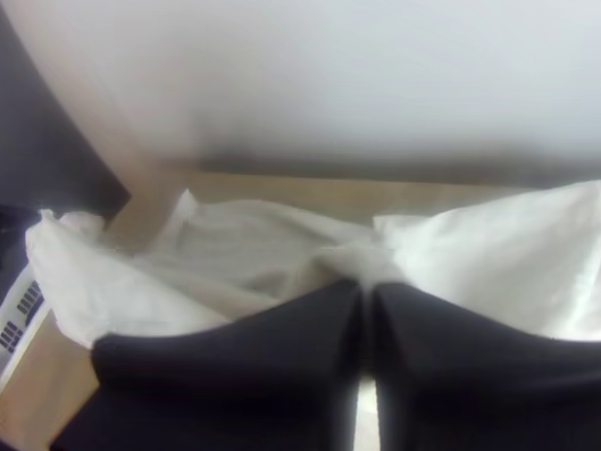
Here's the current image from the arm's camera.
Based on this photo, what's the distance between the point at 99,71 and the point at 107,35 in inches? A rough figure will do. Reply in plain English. As the crow flies, the point at 99,71 to the point at 107,35 is 7 inches.
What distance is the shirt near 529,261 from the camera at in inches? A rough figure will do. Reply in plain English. The distance between the lens and the shirt near 529,261 is 10 inches.
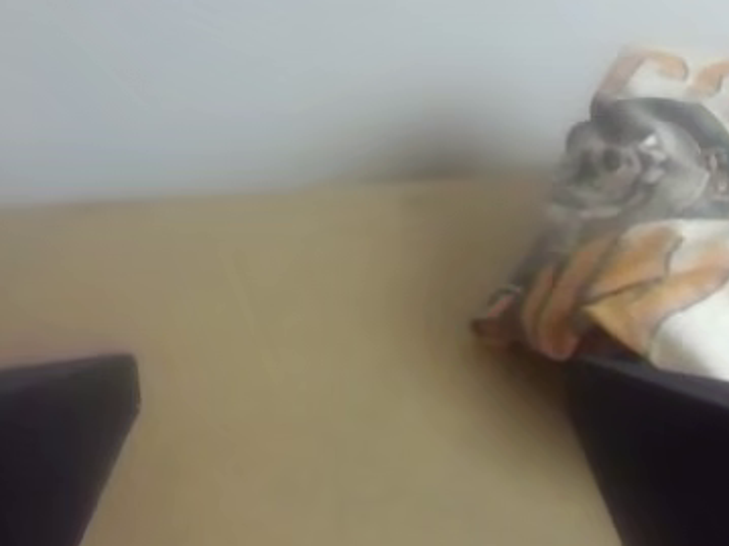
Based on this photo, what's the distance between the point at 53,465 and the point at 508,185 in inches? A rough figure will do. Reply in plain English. As the crow flies, the point at 53,465 to the point at 508,185 is 19 inches.
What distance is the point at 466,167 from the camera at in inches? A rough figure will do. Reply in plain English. The distance between the lens and the point at 466,167 is 27 inches.
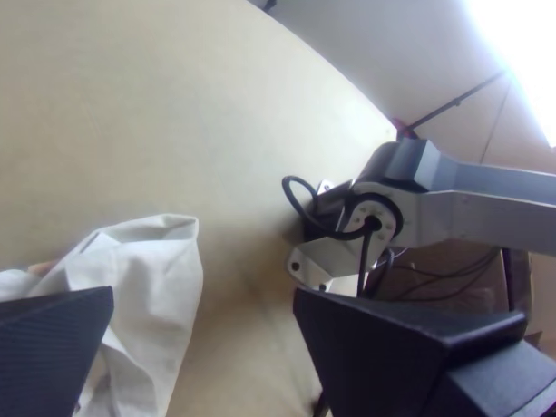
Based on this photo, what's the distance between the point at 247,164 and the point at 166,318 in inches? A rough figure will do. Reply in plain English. As the crow flies, the point at 247,164 to the point at 166,318 is 6 inches.
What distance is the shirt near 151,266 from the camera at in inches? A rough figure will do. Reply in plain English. The distance between the lens and the shirt near 151,266 is 8 inches.
